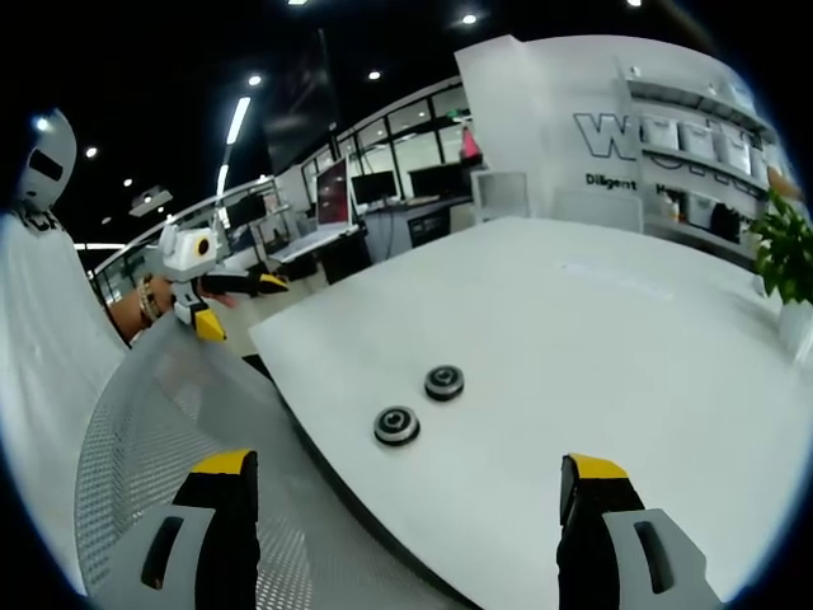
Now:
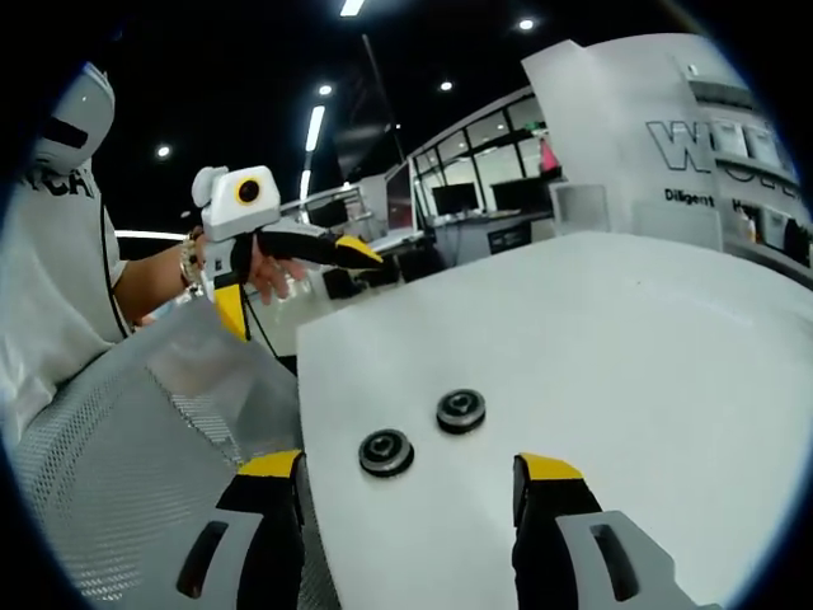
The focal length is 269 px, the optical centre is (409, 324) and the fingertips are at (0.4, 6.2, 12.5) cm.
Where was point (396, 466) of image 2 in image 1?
[409, 435]
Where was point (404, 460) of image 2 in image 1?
[414, 430]
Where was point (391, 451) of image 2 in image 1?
[403, 424]
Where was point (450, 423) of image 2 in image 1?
[438, 393]
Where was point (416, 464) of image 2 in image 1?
[422, 431]
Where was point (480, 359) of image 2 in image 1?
[444, 340]
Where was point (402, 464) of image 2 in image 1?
[413, 433]
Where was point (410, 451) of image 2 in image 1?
[417, 421]
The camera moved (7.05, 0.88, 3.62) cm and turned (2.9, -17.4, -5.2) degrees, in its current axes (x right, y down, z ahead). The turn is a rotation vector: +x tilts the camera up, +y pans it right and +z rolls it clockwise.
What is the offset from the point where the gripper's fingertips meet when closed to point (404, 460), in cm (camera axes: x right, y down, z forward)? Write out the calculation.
Match in image 1: (414, 430)
Lens distortion: small
Without the rotation = (414, 430) rotated by (-2.9, 17.4, 5.2) degrees = (488, 456)
Shift in x = 488 − 404 = 84 px
Pixels from centre = 488 − 409 = 79 px
Depth = (focal length × move right − pixels from centre × move ahead) ÷ shift = (269 × 7.05 − 79 × 3.62) ÷ 84 = (1896.45 − 285.98) ÷ 84 = 1610.47 ÷ 84 = 19.2 cm
Right of the camera ≈ -0.4 cm
Down from the camera ≈ 10.6 cm
Offset = (right, down, depth) − fingertips = (-0.4, 10.6, 19.2) − (0.4, 6.2, 12.5) = (-0.8, 4.4, 6.7) cm
Between the fingers? no
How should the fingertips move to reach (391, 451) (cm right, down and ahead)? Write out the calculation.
Match in image 1: (403, 424)
Lens distortion: small
Without the rotation = (403, 424) rotated by (-2.9, 17.4, 5.2) degrees = (477, 447)
Shift in x = 477 − 391 = 86 px
Pixels from centre = 477 − 409 = 68 px
Depth = (focal length × move right − pixels from centre × move ahead) ÷ shift = (269 × 7.05 − 68 × 3.62) ÷ 86 = (1896.45 − 246.16) ÷ 86 = 1650.29 ÷ 86 = 19.2 cm
Right of the camera ≈ -1.4 cm
Down from the camera ≈ 9.8 cm
Offset = (right, down, depth) − fingertips = (-1.4, 9.8, 19.2) − (0.4, 6.2, 12.5) = (-1.8, 3.6, 6.7) cm
Between the fingers? no
